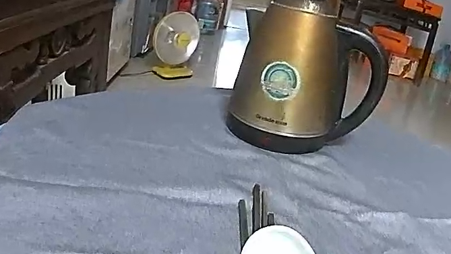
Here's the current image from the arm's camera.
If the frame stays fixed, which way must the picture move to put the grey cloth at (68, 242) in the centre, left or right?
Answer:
Right
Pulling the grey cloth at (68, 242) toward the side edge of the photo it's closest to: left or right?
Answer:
Left
